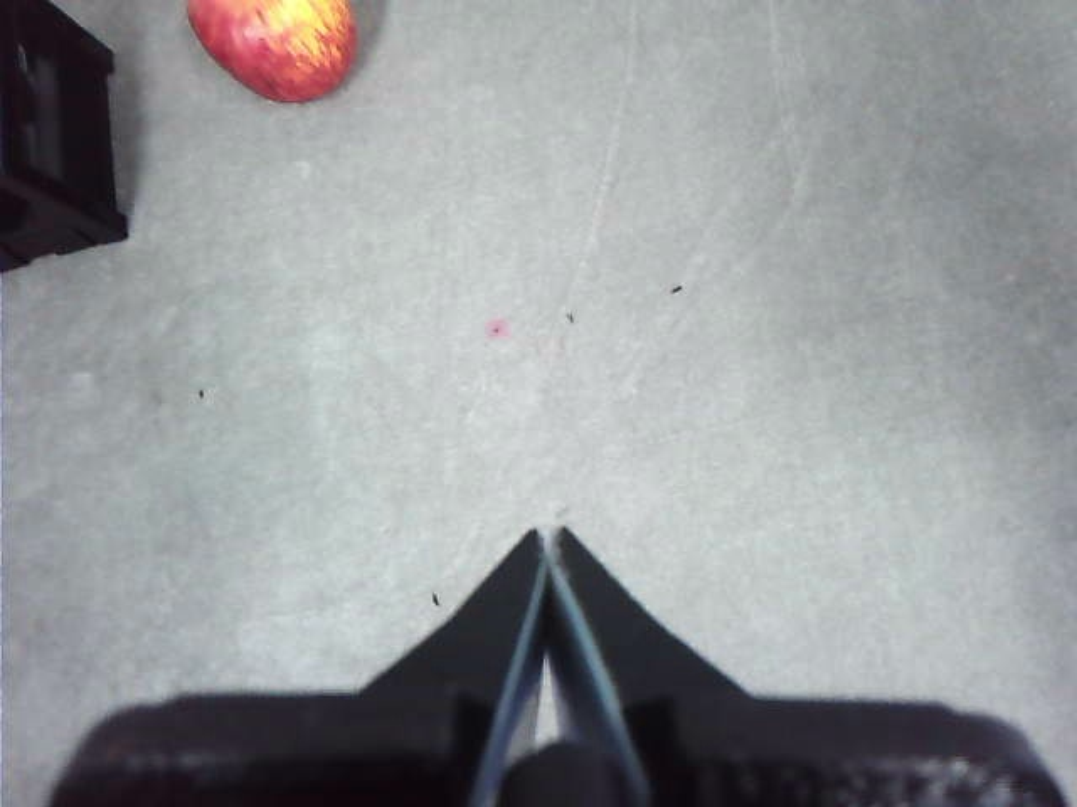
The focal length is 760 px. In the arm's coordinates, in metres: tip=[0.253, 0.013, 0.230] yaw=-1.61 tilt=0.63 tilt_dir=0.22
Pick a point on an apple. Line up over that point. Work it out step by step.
Apple: pixel (290, 49)
Where the gripper would land: (633, 569)
Error right in the picture ≈ -0.152 m
Error up in the picture ≈ 0.237 m
Picture right, in the arm's axes = (cos(yaw), sin(yaw)) = (cos(-1.61), sin(-1.61)) = (-0.039, -0.999)
Picture up, in the arm's axes = (-sin(yaw), cos(yaw)) = (0.999, -0.039)
Move = error right * picture right + error up * picture up = -0.152 * (-0.039, -0.999) + 0.237 * (0.999, -0.039) = (0.243, 0.143) m
Target = tip + move = (0.253, 0.013) + (0.243, 0.143) = (0.496, 0.156) m
Distance to move = sqrt(0.243^2 + 0.143^2) = 0.282 m
Lined up before moving (within 0.02 m)? 0.282 >= 0.02, so no
